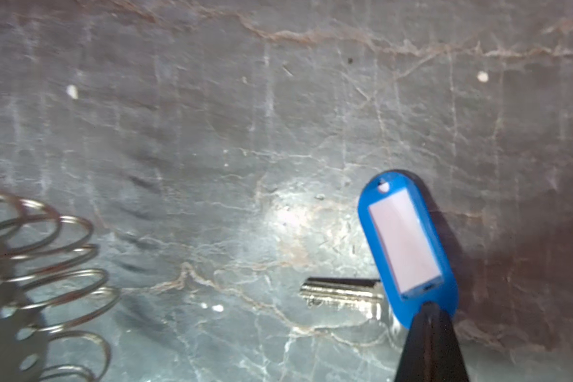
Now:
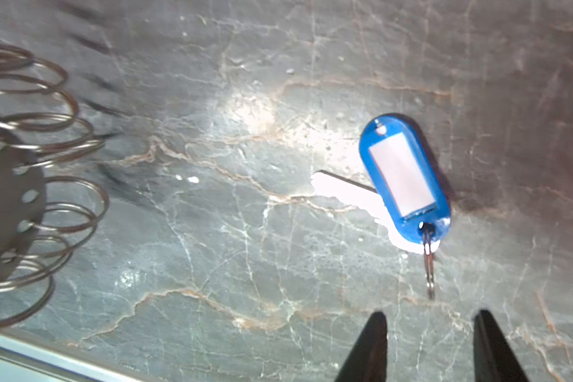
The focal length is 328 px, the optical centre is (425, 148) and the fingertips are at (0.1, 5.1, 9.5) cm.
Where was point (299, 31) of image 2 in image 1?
[330, 159]
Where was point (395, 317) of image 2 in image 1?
out of view
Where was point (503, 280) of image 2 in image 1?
out of view
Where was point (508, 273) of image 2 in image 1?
out of view
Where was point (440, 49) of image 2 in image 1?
[468, 171]
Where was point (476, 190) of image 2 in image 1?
[517, 323]
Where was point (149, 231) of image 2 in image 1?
[168, 364]
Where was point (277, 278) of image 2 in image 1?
out of view
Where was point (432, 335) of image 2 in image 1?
out of view
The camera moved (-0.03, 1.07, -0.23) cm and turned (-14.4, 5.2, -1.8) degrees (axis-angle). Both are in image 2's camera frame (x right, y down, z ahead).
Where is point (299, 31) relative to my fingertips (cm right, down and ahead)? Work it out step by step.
Same point in image 1: (330, 159)
Lens distortion: small, but non-square pixels can throw off triangulation
Estimated depth: about 10.8 cm
Right of the camera: about -4.2 cm
Down from the camera: about -3.6 cm
Offset = (right, down, depth) - fingertips = (-4.2, -3.6, 10.8) - (0.1, 5.1, 9.5) = (-4.3, -8.7, 1.3) cm
Between the fingers? no
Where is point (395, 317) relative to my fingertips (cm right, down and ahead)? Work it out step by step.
Same point in image 1: out of view, so can't triangulate
Estimated depth: about 14.4 cm
Right of the camera: about -1.3 cm
Down from the camera: about 7.0 cm
Offset = (right, down, depth) - fingertips = (-1.3, 7.0, 14.4) - (0.1, 5.1, 9.5) = (-1.4, 1.9, 4.9) cm
Between the fingers? no
